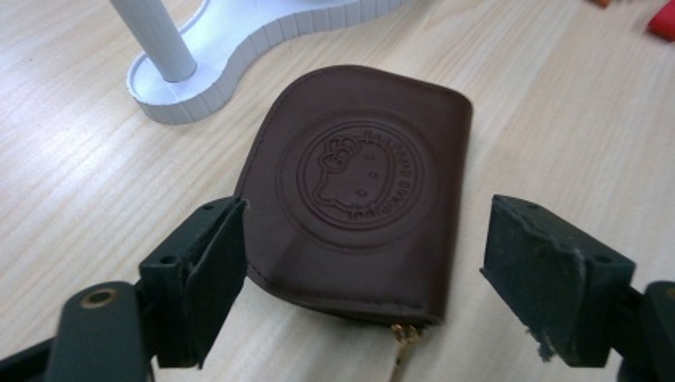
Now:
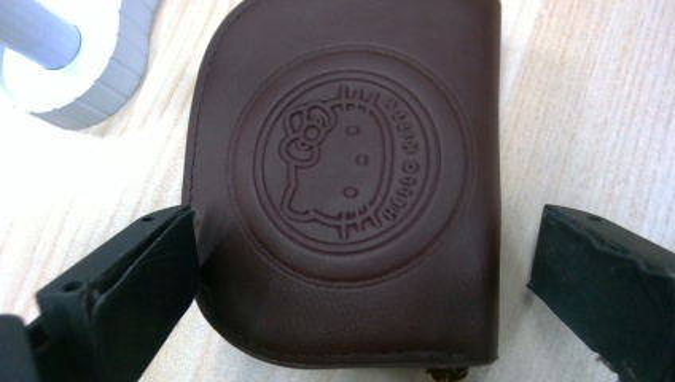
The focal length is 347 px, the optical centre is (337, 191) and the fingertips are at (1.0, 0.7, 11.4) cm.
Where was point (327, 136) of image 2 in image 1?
[352, 157]
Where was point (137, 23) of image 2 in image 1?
[236, 69]
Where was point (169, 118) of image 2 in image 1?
[238, 131]
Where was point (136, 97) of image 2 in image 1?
[217, 114]
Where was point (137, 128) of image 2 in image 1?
[211, 134]
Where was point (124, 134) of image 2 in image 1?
[200, 136]
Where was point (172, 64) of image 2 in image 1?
[249, 100]
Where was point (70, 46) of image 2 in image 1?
[188, 72]
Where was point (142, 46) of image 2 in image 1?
[233, 84]
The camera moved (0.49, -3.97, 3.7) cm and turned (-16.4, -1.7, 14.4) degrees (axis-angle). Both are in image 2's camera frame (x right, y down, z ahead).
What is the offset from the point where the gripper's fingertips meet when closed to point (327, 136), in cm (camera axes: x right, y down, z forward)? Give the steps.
Match in image 1: (352, 157)
Lens distortion: small
Without the rotation = (352, 157) rotated by (16.4, 1.7, -14.4) degrees = (341, 47)
Disparity in y = 47 - 136 = -89 px
Pixels from centre = 47 - 191 = -144 px
Depth = (focal length * move down - pixels from centre * move ahead) / disparity = (347 * (-3.97) - (-144) * 3.7) / (-89) = (-1377.59 - (-532.8)) / (-89) = -844.79 / (-89) = 9.5 cm
Right of the camera = (x - centre x) * depth / focal length = (327 - 337) * 9.5 / 347 = -0.3 cm
Down from the camera = (y - centre y) * depth / focal length = (136 - 191) * 9.5 / 347 = -1.5 cm
Offset = (right, down, depth) - fingertips = (-0.3, -1.5, 9.5) - (1.0, 0.7, 11.4) = (-1.3, -2.2, -1.9) cm
Between the fingers? no
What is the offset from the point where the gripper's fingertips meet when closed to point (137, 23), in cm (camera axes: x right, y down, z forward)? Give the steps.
Match in image 1: (236, 69)
Lens distortion: small
Without the rotation = (236, 69) rotated by (16.4, 1.7, -14.4) degrees = (189, -21)
Disparity in x = 189 - 137 = 52 px
Pixels from centre = 189 - 337 = -148 px
Depth = (focal length * move right - pixels from centre * move ahead) / disparity = (347 * 0.49 - (-148) * 3.7) / 52 = (170.03 - (-547.6)) / 52 = 717.63 / 52 = 13.8 cm
Right of the camera: about -8.1 cm
Down from the camera: about -6.8 cm
Offset = (right, down, depth) - fingertips = (-8.1, -6.8, 13.8) - (1.0, 0.7, 11.4) = (-9.1, -7.5, 2.4) cm
Between the fingers? no
